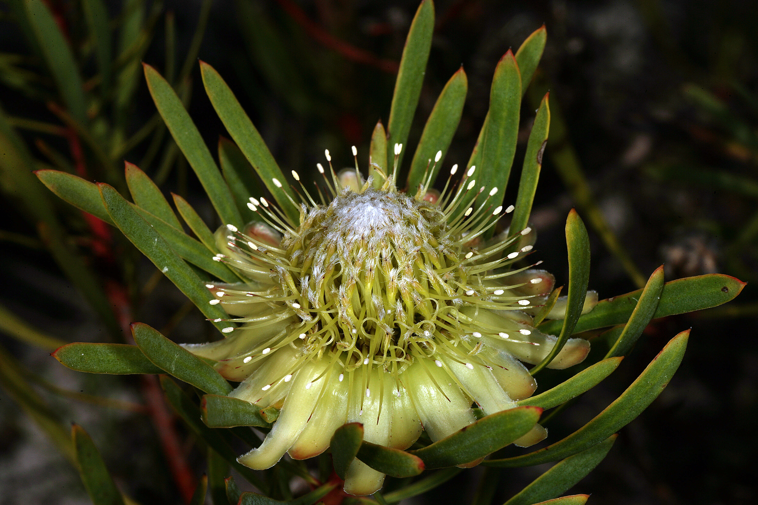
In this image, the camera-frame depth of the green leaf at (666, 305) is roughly 0.091 metres.
